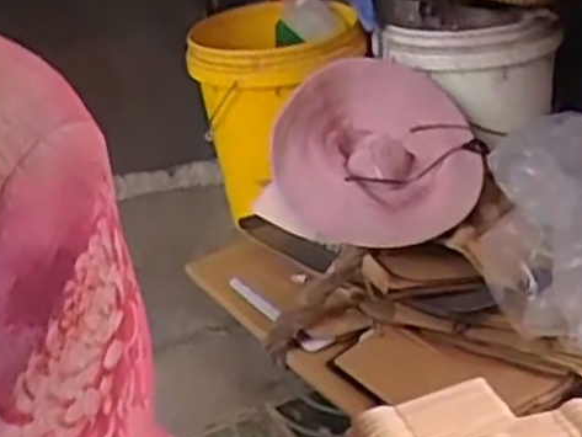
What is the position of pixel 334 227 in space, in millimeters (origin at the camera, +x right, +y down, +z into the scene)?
(62, 13, 1298)

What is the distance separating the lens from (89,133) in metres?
0.36

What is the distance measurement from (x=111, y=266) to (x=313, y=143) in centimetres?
92.1

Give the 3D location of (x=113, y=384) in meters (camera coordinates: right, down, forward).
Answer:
(-0.072, 0.067, 0.368)

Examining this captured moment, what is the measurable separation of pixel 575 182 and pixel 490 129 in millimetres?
208

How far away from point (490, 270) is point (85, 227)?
97.1cm

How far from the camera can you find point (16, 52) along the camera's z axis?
35.9 cm

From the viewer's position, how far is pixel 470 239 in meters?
1.25

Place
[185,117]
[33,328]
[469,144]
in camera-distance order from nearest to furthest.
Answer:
[33,328]
[469,144]
[185,117]

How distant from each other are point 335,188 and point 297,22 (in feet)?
1.46

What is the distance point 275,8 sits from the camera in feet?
5.26

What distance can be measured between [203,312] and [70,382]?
1.04 metres

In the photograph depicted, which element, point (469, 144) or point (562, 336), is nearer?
point (562, 336)

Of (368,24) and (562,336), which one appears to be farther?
(368,24)

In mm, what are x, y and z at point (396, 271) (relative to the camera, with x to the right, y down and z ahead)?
(148, 74, 1252)

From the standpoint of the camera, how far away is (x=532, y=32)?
1359 mm

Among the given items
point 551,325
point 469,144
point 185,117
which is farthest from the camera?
point 185,117

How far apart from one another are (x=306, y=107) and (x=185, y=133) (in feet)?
1.59

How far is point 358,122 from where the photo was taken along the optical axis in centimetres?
134.7

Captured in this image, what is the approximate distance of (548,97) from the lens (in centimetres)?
153.0

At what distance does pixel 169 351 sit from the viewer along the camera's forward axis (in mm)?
1334

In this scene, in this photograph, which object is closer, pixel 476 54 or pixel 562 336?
pixel 562 336

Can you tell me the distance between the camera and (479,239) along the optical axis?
4.120 ft
